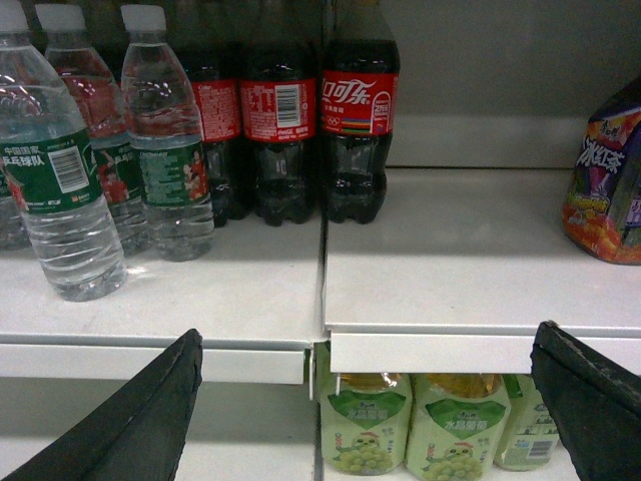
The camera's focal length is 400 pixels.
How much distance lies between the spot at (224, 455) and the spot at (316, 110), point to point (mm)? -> 429 mm
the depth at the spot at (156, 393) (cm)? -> 7.6 cm
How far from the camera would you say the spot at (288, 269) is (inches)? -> 15.7 in
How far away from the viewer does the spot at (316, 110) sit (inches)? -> 16.8 in
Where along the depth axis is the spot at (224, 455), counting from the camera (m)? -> 0.498 m
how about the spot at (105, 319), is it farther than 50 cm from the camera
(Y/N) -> N
